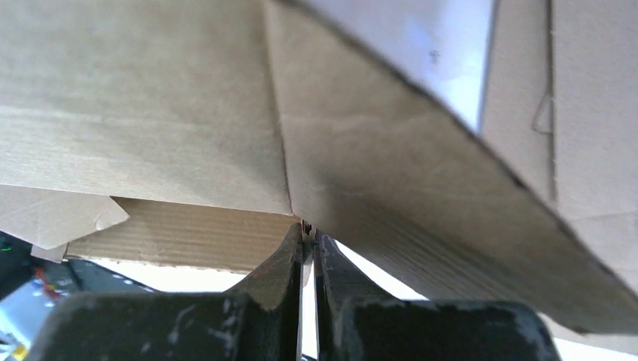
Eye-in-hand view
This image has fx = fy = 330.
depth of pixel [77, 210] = 17.3 cm.
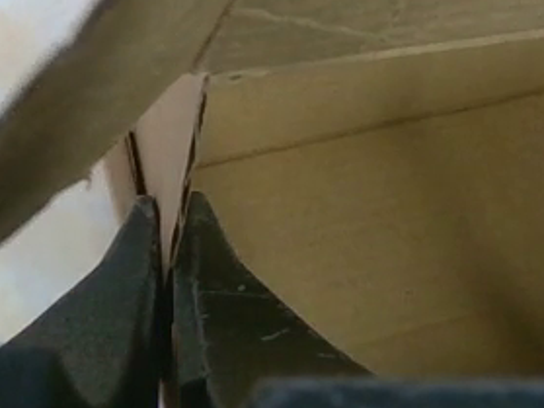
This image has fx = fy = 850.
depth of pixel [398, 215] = 22.7 cm.
